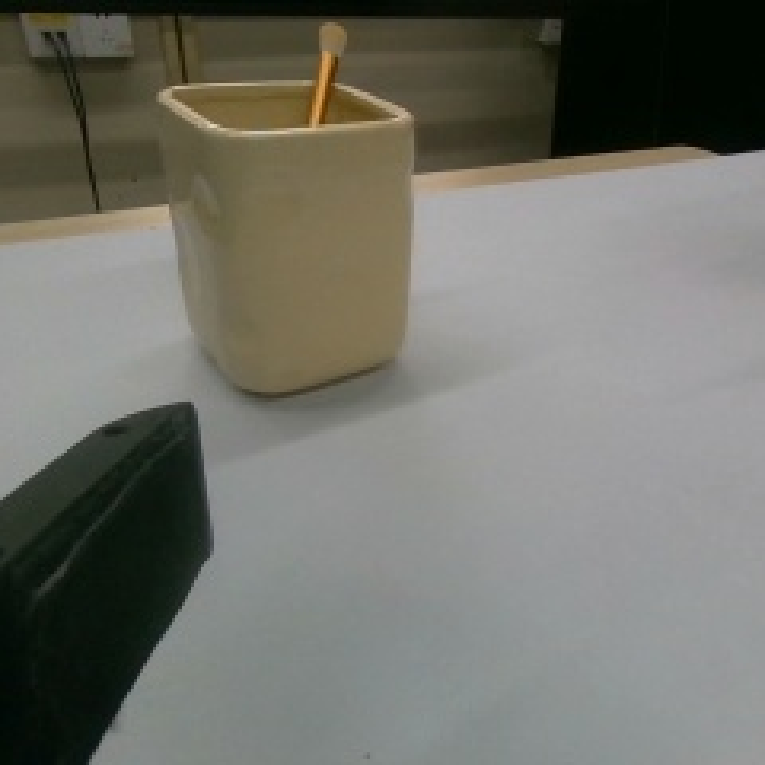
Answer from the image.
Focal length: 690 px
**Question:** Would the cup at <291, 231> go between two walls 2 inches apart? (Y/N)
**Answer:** N

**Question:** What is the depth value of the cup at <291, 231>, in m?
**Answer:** 0.25

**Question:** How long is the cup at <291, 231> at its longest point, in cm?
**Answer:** 14

